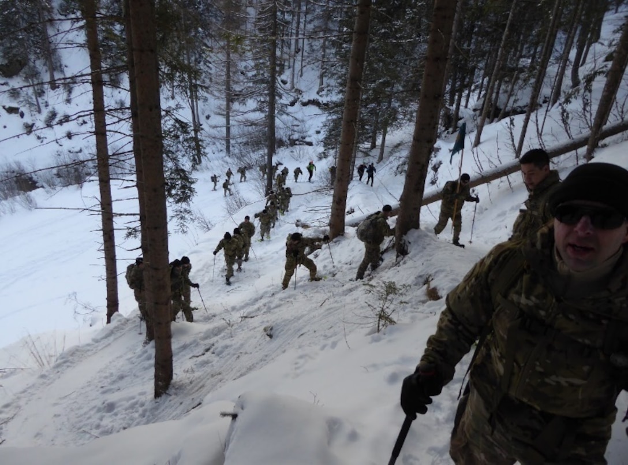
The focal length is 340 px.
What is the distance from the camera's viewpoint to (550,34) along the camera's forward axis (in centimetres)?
1471

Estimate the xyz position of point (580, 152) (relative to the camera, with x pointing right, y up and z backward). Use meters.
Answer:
(9.58, 2.88, -12.18)

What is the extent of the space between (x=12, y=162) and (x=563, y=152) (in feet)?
133

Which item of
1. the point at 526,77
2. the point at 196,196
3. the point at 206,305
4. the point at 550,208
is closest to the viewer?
the point at 550,208

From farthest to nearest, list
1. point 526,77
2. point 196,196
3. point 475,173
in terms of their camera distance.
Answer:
point 196,196
point 526,77
point 475,173

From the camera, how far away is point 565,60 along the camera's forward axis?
58.4 feet

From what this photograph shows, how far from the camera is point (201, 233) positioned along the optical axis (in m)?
18.7

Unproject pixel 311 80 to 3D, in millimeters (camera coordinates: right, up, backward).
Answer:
(-241, 18180, -40500)

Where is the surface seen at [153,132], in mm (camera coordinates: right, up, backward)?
(-2083, 1298, -4414)

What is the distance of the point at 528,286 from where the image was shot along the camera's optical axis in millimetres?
1463

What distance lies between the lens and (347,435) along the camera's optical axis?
268cm

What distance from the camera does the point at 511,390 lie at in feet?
5.12

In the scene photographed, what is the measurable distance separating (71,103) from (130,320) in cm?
3765

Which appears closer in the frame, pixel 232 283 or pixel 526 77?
pixel 232 283

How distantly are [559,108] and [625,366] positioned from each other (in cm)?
2182

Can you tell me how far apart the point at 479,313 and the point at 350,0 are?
14.4 m

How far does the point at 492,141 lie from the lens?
695 inches

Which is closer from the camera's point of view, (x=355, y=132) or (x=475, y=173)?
(x=355, y=132)

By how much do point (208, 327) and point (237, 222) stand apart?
32.8ft

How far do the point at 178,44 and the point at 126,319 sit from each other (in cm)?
698

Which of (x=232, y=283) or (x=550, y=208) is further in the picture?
(x=232, y=283)

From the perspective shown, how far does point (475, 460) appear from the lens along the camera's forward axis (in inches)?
73.0

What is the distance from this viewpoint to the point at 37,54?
682 centimetres
